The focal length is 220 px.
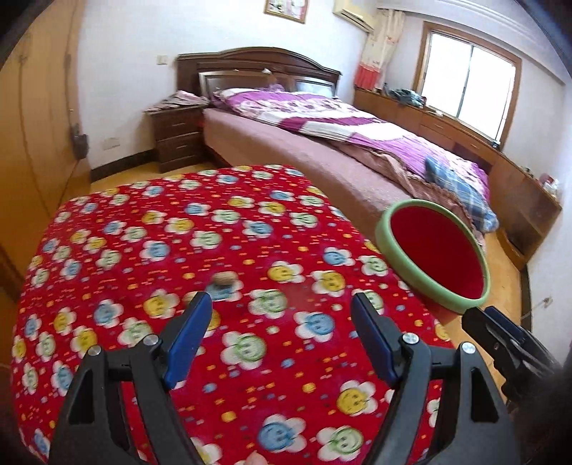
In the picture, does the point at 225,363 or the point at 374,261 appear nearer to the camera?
the point at 225,363

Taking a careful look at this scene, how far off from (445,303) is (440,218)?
0.230 meters

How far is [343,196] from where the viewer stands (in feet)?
2.449

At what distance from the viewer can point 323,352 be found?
0.183 meters

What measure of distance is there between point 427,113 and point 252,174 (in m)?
2.945

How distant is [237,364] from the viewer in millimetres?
167

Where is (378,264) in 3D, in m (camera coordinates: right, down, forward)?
(0.125, 0.036, 0.271)

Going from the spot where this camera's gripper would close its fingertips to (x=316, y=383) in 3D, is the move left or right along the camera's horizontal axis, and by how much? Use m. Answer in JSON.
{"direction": "right", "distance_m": 0.029}

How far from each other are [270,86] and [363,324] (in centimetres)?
232.2

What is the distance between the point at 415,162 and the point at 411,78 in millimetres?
2824

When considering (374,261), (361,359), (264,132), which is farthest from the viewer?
(264,132)

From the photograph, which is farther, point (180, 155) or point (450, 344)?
point (180, 155)

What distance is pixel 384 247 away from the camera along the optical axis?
290 millimetres

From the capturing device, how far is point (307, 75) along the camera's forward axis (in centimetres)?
210.6

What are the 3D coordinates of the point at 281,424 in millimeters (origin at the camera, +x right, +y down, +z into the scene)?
(-1, 152, 130)

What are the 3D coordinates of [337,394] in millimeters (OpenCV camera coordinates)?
(47, 138, 152)

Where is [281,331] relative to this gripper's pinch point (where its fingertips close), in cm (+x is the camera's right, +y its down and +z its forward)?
(-0.2, 5.6, 6.6)

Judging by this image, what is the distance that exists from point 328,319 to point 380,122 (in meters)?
2.084

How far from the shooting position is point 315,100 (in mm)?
1853

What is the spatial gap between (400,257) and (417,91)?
11.432ft

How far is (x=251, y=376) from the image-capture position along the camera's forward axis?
16.1 centimetres

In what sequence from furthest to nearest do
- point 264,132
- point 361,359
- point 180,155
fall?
point 180,155 → point 264,132 → point 361,359

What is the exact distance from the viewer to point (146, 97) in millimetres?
1306

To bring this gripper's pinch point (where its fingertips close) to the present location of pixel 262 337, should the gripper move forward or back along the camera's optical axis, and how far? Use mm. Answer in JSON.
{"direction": "forward", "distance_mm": 60}

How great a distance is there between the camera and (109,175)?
4.784 ft

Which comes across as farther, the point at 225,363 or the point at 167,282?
the point at 167,282

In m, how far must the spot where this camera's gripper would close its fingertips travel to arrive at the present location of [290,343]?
0.087
